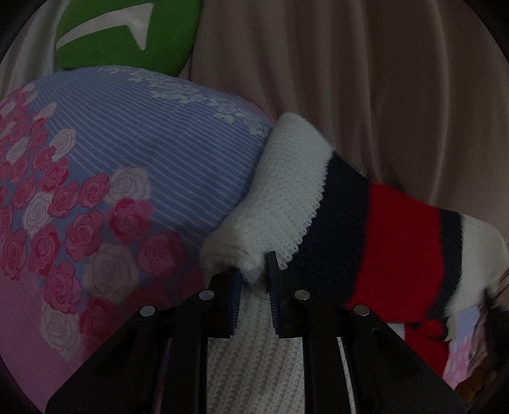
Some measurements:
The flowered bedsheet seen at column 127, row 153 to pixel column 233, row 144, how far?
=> 9.3cm.
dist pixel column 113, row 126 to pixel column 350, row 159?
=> 36.1cm.
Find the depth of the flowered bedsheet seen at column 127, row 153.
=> 12.7cm.
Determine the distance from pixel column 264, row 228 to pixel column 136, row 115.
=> 16.0cm.
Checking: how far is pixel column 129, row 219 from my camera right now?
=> 10.8cm.
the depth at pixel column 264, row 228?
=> 11.2cm.
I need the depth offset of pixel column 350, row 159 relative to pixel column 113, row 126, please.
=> 19.0cm.
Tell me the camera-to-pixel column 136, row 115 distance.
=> 14.7cm.
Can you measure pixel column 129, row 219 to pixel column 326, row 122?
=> 31.0cm.
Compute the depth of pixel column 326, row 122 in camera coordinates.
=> 28.8cm.
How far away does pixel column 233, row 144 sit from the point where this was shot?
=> 17.0cm.
